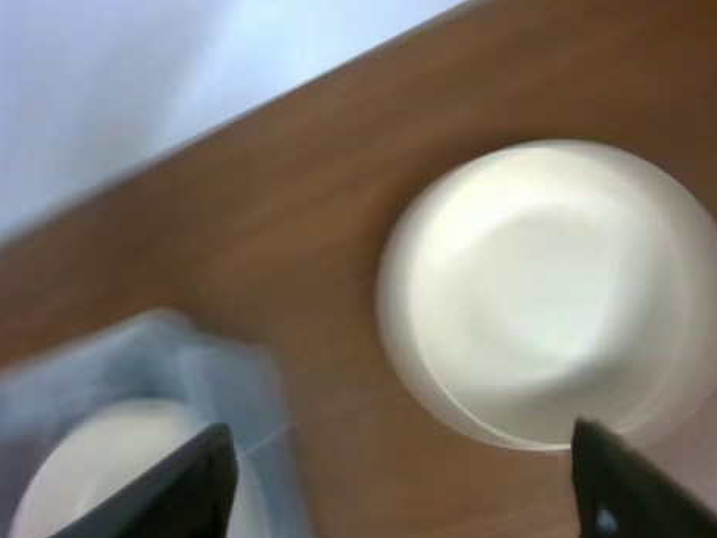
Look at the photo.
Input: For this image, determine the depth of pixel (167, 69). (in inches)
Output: 16
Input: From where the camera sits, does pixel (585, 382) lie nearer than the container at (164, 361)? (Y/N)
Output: Y.
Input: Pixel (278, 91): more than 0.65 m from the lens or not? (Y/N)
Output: N.
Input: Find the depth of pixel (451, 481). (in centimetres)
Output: 37
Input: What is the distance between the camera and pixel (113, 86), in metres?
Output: 0.41
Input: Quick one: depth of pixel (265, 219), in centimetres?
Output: 45
